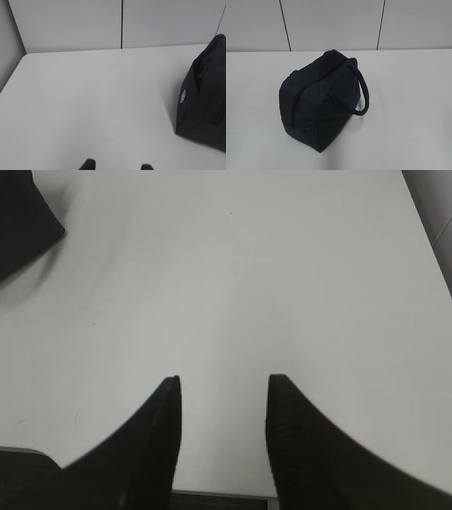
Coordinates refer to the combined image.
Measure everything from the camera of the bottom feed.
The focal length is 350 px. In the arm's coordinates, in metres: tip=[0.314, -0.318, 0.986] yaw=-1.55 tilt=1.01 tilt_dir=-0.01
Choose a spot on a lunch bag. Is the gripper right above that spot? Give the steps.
Lunch bag: at (25, 220)
Where the gripper would land: (208, 494)
Error right in the image ≈ -0.218 m
Error up in the image ≈ 0.286 m
Image right, in the arm's axes = (cos(yaw), sin(yaw)) = (cos(-1.55), sin(-1.55)) = (0.021, -1.000)
Image up, in the arm's axes = (-sin(yaw), cos(yaw)) = (1.000, 0.021)
Move = error right · image right + error up · image up = -0.218 · (0.021, -1.000) + 0.286 · (1.000, 0.021) = (0.281, 0.224) m
Target = tip + move = (0.314, -0.318) + (0.281, 0.224) = (0.595, -0.094) m
Length of the move = √(0.281² + 0.224²) = 0.359 m
Lined up (within 0.02 m)? 0.359 ≥ 0.02, so no
